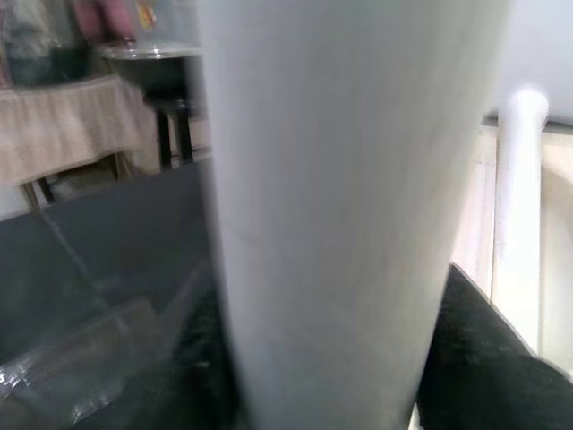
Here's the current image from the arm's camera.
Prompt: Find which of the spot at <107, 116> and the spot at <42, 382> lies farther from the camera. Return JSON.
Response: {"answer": "spot at <107, 116>"}

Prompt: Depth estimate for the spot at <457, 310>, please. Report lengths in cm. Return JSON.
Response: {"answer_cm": 6.4}

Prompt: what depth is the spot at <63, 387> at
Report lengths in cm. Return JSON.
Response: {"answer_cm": 20.6}

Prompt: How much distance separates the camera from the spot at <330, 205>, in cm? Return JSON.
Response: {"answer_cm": 4.9}

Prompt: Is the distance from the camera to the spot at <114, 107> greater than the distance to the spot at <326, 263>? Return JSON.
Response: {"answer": true}

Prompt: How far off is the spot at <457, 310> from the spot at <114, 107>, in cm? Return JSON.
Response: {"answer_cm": 118.0}

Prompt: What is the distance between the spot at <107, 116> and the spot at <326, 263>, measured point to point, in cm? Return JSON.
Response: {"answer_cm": 118.1}

